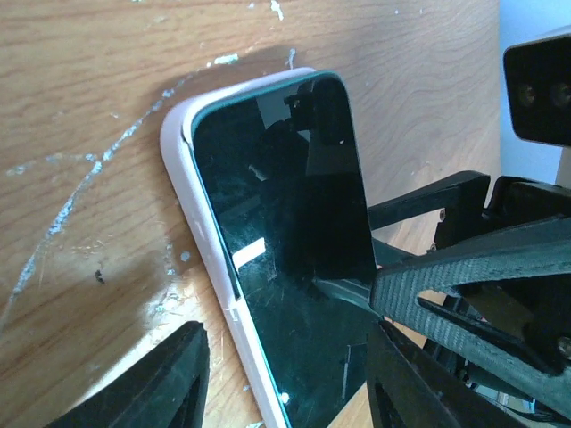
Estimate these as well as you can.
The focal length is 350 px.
Still short of the phone seen at column 260, row 156 after the jaws advance 50 mm straight ahead? Answer in JSON.
=> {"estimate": false}
how much sideways and how much vertical for the gripper to target the phone seen at column 260, row 156
(in millimetres) Answer in JSON. Count right and up as positive.
=> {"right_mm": -9, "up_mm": 42}
